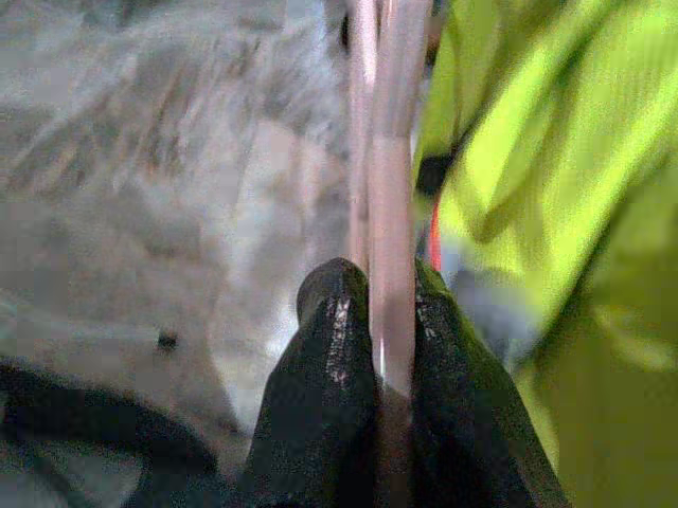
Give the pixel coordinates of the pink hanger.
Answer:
[388,158]

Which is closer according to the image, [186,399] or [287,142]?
[186,399]

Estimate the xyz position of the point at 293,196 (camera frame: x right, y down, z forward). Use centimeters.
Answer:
(-9.6, -11.4, 95.8)

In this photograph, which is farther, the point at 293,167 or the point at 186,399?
the point at 293,167

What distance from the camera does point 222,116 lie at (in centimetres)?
112.0

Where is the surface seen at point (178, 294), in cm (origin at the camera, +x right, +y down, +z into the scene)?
(-30.7, 9.1, 83.4)

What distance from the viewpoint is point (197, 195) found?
966 mm

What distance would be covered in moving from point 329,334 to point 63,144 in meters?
1.24

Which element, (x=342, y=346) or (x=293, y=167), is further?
(x=293, y=167)

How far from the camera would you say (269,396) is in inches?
2.47

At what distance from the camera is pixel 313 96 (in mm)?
1164

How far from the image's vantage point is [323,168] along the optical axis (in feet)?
3.29

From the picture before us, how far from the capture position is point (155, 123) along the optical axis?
1.11 m

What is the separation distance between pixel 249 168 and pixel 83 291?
1.417ft

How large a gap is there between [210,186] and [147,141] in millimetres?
239

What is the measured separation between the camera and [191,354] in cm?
76.7

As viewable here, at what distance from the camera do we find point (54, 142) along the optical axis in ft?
3.51

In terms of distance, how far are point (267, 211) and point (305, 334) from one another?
885mm
